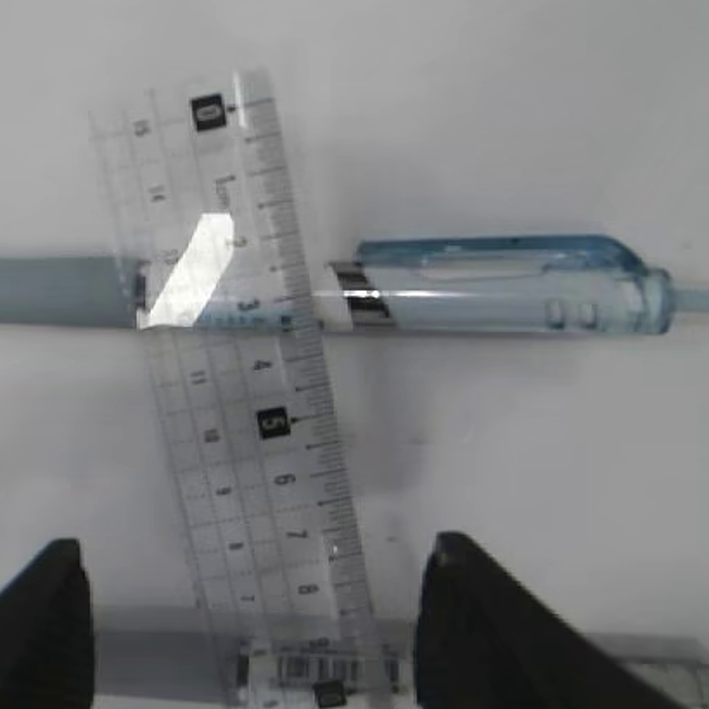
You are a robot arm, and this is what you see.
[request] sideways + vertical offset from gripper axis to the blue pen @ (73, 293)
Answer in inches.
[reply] 1.1 inches left, then 1.1 inches up.
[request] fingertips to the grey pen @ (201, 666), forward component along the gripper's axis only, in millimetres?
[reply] Around 18 millimetres.
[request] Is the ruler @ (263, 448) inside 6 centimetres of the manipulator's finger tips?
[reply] Yes.
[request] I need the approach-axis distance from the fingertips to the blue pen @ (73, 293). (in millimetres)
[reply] Around 35 millimetres.
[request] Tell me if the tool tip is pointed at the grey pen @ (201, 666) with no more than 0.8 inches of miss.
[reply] No.
